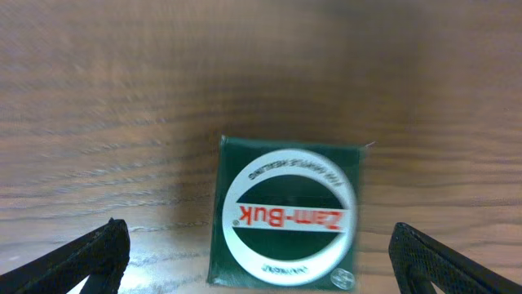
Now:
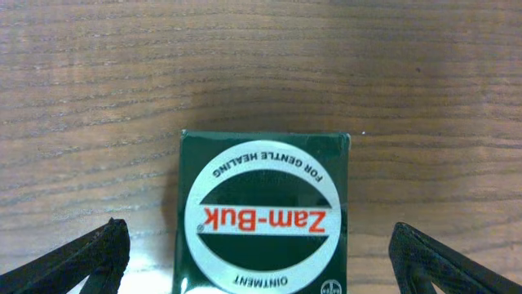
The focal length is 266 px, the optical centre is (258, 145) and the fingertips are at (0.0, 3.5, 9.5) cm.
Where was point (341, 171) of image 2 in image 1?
[357, 178]
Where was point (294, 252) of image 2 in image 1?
[314, 245]
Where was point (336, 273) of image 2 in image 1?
[347, 264]
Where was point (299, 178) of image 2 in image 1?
[321, 183]
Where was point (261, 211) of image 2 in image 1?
[288, 209]
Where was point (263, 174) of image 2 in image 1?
[291, 178]
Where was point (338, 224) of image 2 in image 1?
[351, 222]
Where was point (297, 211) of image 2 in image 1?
[318, 211]
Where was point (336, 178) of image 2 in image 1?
[352, 184]
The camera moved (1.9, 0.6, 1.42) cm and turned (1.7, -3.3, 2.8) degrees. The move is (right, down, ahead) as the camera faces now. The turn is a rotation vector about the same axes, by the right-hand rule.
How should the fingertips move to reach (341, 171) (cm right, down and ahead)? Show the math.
Same point in image 1: (357, 178)
Lens distortion: small
Without the rotation = (357, 178) rotated by (-1.7, 3.3, -2.8) degrees = (377, 182)
Shift in x = 377 − 341 = 36 px
Pixels from centre = 377 − 258 = 119 px
Depth = (focal length × move right − pixels from centre × move ahead) / shift = (266 × 1.9 − 119 × 1.42) / 36 = (505.4 − 168.98) / 36 = 336.42 / 36 = 9.3 cm
Right of the camera = (x − centre x) × depth / focal length = (341 − 258) × 9.3 / 266 = 2.9 cm
Down from the camera = (y − centre y) × depth / focal length = (171 − 145) × 9.3 / 266 = 0.9 cm
From the fingertips = (right, down, depth) − fingertips = (2.9, 0.9, 9.3) − (0.0, 3.5, 9.5) = (2.9, -2.6, -0.2) cm
Between the fingers? no
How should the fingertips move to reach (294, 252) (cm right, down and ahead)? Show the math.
Same point in image 1: (314, 245)
Lens distortion: small
Without the rotation = (314, 245) rotated by (-1.7, 3.3, -2.8) degrees = (336, 252)
Shift in x = 336 − 294 = 42 px
Pixels from centre = 336 − 258 = 78 px
Depth = (focal length × move right − pixels from centre × move ahead) / shift = (266 × 1.9 − 78 × 1.42) / 42 = (505.4 − 110.76) / 42 = 394.64 / 42 = 9.4 cm
Right of the camera = (x − centre x) × depth / focal length = (294 − 258) × 9.4 / 266 = 1.3 cm
Down from the camera = (y − centre y) × depth / focal length = (252 − 145) × 9.4 / 266 = 3.8 cm
From the fingertips = (right, down, depth) − fingertips = (1.3, 3.8, 9.4) − (0.0, 3.5, 9.5) = (1.3, 0.3, -0.1) cm
Between the fingers? yes
